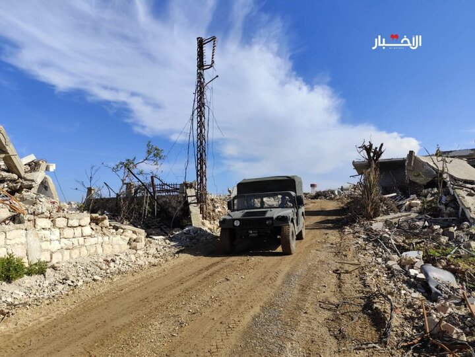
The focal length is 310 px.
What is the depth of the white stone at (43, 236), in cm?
734.4
